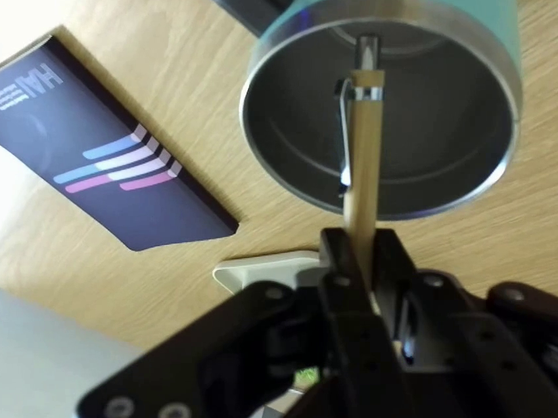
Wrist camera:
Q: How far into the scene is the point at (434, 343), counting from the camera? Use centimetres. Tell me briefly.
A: 11.0 cm or so.
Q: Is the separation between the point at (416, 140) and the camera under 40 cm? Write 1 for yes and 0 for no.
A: 1
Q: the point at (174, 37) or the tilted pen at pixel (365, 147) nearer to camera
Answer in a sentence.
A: The tilted pen at pixel (365, 147) is closer to the camera.
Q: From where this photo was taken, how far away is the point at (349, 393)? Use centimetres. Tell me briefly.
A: 7.9 cm from the camera.
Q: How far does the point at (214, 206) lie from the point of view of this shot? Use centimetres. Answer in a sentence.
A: Its depth is about 41.6 cm.
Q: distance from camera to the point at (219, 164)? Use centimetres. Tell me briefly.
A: 37.7 cm, roughly.
